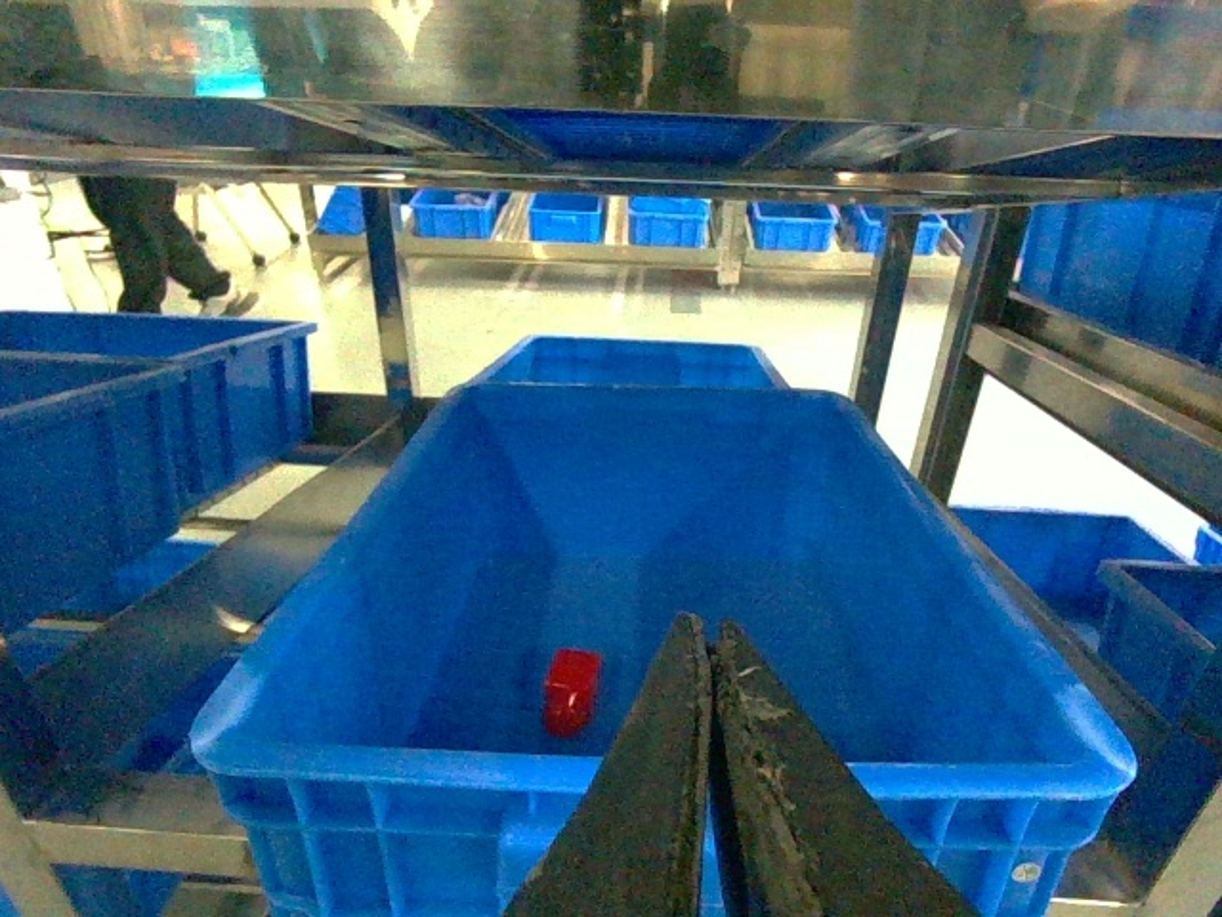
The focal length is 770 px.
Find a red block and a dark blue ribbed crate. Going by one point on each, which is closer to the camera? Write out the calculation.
Red block: pixel (569, 690), depth ~ 47.5 cm
Dark blue ribbed crate: pixel (384, 763), depth ~ 25.0 cm
Compare the depths: 25.0 < 47.5
Closer: dark blue ribbed crate
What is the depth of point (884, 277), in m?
0.971
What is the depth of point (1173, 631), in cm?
71.0
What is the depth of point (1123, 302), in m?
0.806
